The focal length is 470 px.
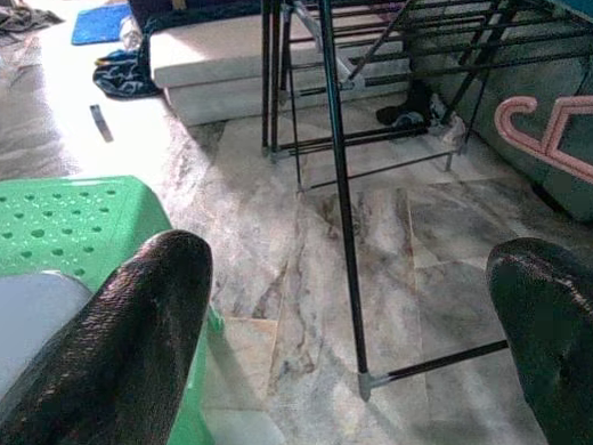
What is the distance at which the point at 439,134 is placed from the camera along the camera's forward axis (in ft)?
4.57

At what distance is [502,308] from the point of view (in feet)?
0.31

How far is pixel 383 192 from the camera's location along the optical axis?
4.015 ft

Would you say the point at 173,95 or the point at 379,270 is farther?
the point at 173,95

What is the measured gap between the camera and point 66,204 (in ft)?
2.01

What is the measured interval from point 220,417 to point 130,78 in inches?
51.51

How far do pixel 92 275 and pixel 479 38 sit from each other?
105.1 centimetres

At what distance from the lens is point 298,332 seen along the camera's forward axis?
3.018ft

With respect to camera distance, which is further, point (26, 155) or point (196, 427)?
point (26, 155)

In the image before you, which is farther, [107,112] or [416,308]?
[107,112]

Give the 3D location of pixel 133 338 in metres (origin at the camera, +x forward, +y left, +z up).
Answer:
(0.066, 0.023, -0.016)

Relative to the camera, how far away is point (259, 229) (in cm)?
113.7

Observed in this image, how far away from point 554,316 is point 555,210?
4.067 ft

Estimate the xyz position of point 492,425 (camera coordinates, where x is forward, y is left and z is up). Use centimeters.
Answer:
(77.1, -33.2, -34.4)

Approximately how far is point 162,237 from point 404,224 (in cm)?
107.9

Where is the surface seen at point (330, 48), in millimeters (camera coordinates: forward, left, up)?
(616, -45, 230)

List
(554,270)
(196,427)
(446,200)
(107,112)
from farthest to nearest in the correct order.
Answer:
(107,112) → (446,200) → (196,427) → (554,270)

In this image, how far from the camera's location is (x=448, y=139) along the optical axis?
1365mm

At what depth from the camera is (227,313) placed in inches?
37.86

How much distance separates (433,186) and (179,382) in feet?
4.00

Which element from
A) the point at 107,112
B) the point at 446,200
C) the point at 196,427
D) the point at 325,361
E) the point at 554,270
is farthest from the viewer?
the point at 107,112

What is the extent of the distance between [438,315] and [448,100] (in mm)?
736

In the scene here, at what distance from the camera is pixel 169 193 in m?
1.25
